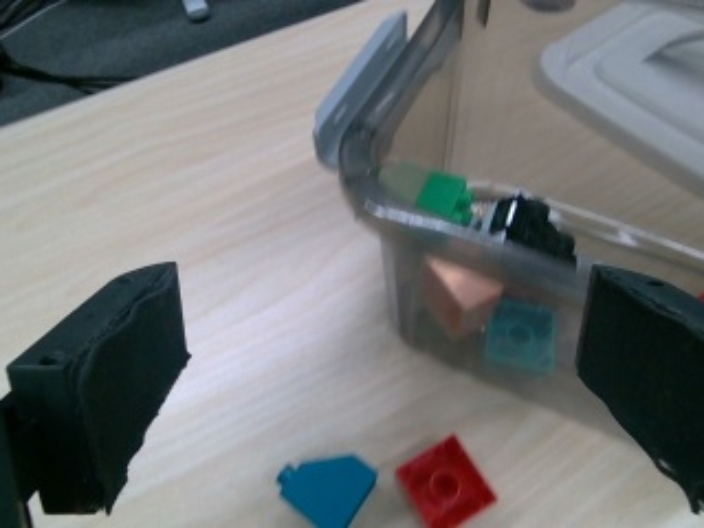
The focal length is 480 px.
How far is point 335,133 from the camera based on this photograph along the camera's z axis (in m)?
0.193

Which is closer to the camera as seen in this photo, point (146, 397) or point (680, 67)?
point (146, 397)

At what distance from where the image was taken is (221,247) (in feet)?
0.982

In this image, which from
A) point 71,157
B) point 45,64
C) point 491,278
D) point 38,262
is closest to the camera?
point 491,278

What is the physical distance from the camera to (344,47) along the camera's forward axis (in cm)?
40.5

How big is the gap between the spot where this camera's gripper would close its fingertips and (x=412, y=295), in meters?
0.103

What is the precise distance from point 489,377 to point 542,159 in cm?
16.3

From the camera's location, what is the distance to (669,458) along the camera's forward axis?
7.5 centimetres

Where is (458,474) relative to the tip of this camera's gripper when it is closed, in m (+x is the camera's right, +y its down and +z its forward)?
(0.040, 0.084, 0.096)

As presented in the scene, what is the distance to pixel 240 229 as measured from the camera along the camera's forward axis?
30.6 centimetres

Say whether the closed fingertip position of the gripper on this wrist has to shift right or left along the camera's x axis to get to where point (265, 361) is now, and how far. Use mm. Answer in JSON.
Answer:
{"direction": "left", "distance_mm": 54}

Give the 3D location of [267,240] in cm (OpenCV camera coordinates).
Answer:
(-5.4, -1.5, 30.0)

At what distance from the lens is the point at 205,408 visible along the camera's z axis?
0.246 meters

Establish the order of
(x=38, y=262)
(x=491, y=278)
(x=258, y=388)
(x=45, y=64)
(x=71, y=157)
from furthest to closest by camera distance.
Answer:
(x=45, y=64), (x=71, y=157), (x=38, y=262), (x=258, y=388), (x=491, y=278)

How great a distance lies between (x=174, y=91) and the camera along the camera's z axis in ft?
1.254

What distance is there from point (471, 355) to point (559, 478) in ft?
0.225

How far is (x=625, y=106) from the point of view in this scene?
34.1cm

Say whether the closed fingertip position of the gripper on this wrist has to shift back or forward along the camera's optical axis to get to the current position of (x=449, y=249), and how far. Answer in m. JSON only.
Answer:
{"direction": "forward", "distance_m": 0.027}

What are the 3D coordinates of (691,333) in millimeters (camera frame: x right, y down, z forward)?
(50, 10, 71)

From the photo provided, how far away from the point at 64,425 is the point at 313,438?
0.617ft

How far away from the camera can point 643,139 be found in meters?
0.324

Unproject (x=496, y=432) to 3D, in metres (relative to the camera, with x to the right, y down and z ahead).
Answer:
(0.071, 0.083, 0.236)

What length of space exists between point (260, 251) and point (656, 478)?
0.236 m

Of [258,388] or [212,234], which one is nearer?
[258,388]

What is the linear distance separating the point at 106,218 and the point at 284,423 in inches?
7.36

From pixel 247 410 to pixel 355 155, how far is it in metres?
0.150
